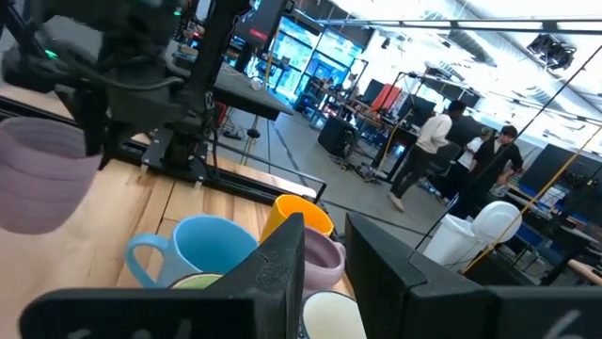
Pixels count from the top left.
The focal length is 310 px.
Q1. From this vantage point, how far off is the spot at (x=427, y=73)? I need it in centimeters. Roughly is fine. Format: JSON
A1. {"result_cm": 506}

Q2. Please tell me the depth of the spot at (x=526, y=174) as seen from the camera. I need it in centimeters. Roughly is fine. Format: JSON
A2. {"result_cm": 271}

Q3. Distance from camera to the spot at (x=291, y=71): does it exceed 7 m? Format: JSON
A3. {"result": false}

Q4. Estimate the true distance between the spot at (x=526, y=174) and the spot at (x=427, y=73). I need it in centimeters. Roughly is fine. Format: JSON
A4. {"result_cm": 288}

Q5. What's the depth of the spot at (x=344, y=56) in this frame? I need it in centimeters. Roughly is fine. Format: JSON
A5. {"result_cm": 526}

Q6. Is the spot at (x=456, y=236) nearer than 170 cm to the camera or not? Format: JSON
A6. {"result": false}

